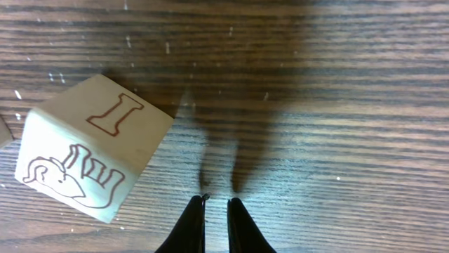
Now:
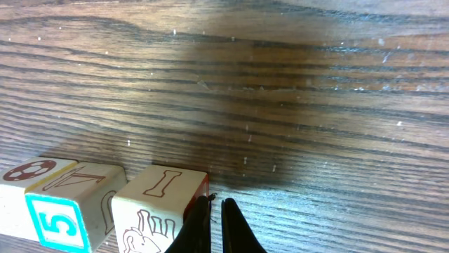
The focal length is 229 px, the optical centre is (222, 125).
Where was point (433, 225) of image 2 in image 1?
[362, 101]
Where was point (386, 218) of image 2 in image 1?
[312, 100]
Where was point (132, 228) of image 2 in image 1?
moved
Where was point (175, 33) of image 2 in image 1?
out of view
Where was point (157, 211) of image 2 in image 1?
moved
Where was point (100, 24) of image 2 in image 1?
out of view
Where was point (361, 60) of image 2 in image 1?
out of view
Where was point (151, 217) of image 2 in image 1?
moved
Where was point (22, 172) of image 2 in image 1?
out of view
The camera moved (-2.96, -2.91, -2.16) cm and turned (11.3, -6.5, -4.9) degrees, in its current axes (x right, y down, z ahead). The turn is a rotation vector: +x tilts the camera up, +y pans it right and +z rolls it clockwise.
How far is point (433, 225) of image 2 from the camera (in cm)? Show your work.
Match in image 1: (362, 101)
Lens distortion: small
Corrected for the turn = (362, 101) rotated by (-11.3, 6.5, 4.9) degrees = (401, 161)
Parallax in y = 161 - 225 = -64 px
Pixels from centre = 161 - 125 = 36 px
Depth = (focal length * move down - pixels from centre * move ahead) / parallax = (229 * (-2.91) - 36 * (-2.16)) / (-64) = (-666.39 - (-77.76)) / (-64) = -588.63 / (-64) = 9.2 cm
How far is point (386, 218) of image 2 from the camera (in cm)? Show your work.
Match in image 1: (312, 100)
Lens distortion: small
Corrected for the turn = (312, 100) rotated by (-11.3, 6.5, 4.9) degrees = (344, 155)
Parallax in y = 155 - 218 = -63 px
Pixels from centre = 155 - 125 = 30 px
Depth = (focal length * move down - pixels from centre * move ahead) / parallax = (229 * (-2.91) - 30 * (-2.16)) / (-63) = (-666.39 - (-64.8)) / (-63) = -601.59 / (-63) = 9.5 cm
